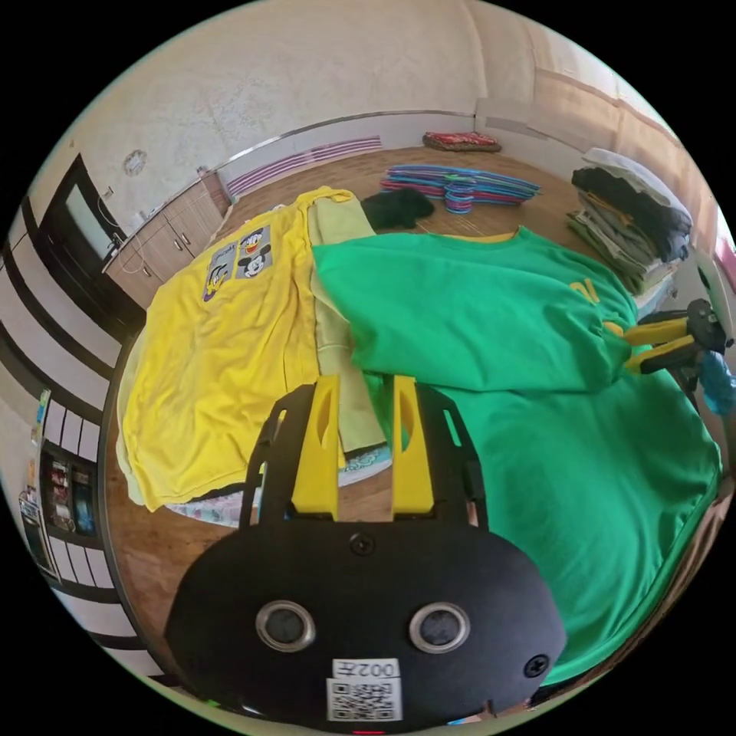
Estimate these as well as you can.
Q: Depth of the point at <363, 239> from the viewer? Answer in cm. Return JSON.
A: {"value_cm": 31.6}
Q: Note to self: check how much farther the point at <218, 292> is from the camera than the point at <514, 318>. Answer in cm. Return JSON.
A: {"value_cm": 11.8}
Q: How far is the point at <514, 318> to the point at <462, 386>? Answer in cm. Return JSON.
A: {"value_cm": 13.0}
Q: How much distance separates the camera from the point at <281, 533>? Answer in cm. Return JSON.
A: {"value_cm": 4.7}
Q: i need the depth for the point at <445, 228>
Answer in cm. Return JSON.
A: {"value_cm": 42.0}
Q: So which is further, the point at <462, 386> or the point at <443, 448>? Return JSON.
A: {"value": "point at <462, 386>"}
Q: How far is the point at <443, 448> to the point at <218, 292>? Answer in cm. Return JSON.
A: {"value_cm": 48.1}
